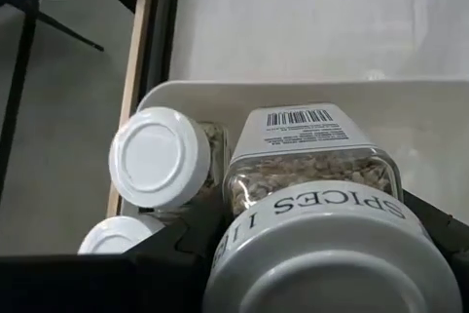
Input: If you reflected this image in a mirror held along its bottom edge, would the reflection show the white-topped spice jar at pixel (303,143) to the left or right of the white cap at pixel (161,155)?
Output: right
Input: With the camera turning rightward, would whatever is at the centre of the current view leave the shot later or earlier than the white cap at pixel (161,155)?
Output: later
